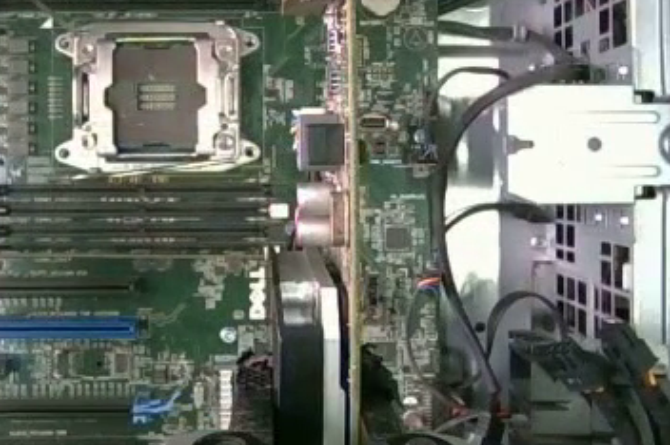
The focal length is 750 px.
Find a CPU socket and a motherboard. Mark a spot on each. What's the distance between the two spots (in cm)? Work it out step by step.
CPU socket: pixel (155, 84), depth: about 38.0 cm
Motherboard: pixel (99, 128), depth: about 37.6 cm
Difference across the image: about 3.5 cm
Depth difference = 38.0 - 37.6 = 0.4 cm
Distance = sqrt(difference across the image^2 + depth difference^2) = sqrt(3.5^2 + 0.4^2) = 3.5 cm
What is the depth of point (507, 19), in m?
0.405
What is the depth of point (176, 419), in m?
0.379
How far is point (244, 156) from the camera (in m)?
0.381
